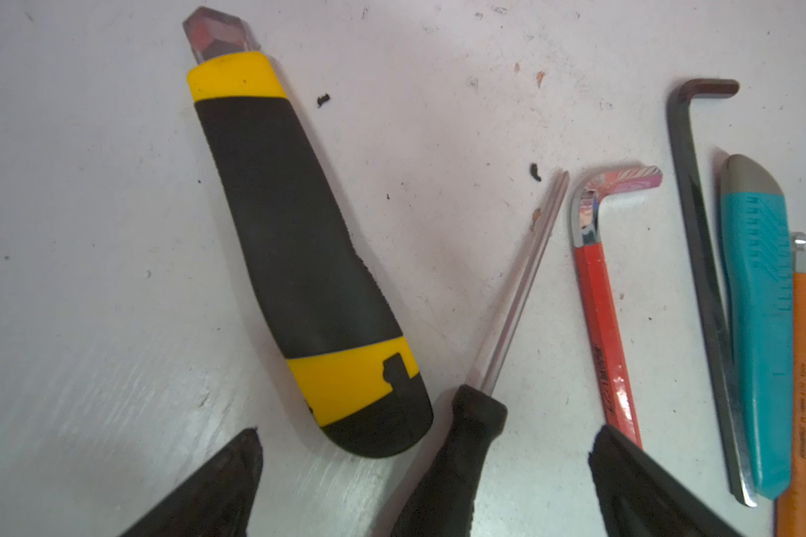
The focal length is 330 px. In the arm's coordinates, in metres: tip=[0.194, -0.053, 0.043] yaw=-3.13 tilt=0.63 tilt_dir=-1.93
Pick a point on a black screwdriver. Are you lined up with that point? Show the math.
Black screwdriver: pixel (459, 458)
Where the gripper would land if it went straight down: (404, 427)
Gap right in the image ≈ 0.019 m
Gap up in the image ≈ -0.012 m
Image right, in the arm's axes = (cos(yaw), sin(yaw)) = (cos(-3.13), sin(-3.13)) = (-1.000, -0.012)
Image up, in the arm's axes = (-sin(yaw), cos(yaw)) = (0.012, -1.000)
Move = gap right × image right + gap up × image up = 0.019 × (-1.000, -0.012) + (-0.012) × (0.012, -1.000) = (-0.019, 0.012) m
New position = tip + move = (0.194, -0.053) + (-0.019, 0.012) = (0.175, -0.041) m
Length of the move = √((-0.019)² + 0.012²) = 0.022 m
Lined up (within 0.02 m)? 0.022 ≥ 0.02, so no
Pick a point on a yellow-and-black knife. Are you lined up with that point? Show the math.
Yellow-and-black knife: pixel (304, 256)
Where the gripper would land if it went straight down: (404, 427)
Gap right in the image ≈ -0.034 m
Gap up in the image ≈ 0.053 m
Image right, in the arm's axes = (cos(yaw), sin(yaw)) = (cos(-3.13), sin(-3.13)) = (-1.000, -0.012)
Image up, in the arm's axes = (-sin(yaw), cos(yaw)) = (0.012, -1.000)
Move = gap right × image right + gap up × image up = -0.034 × (-1.000, -0.012) + 0.053 × (0.012, -1.000) = (0.035, -0.053) m
New position = tip + move = (0.194, -0.053) + (0.035, -0.053) = (0.229, -0.106) m
Length of the move = √(0.035² + (-0.053)²) = 0.064 m
Lined up (within 0.02 m)? 0.064 ≥ 0.02, so no
